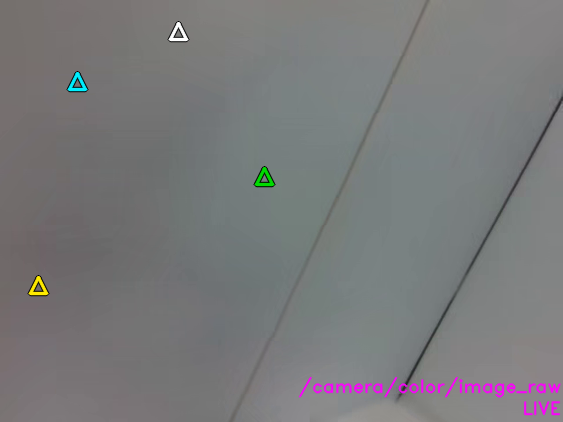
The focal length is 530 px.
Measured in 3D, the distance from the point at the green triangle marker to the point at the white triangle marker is 13.3 centimetres.
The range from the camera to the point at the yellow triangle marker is 31.3 centimetres.
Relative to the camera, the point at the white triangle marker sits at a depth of 30.0 centimetres.
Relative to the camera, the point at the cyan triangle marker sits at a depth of 27.4 centimetres.
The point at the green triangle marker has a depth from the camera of 40.1 centimetres.
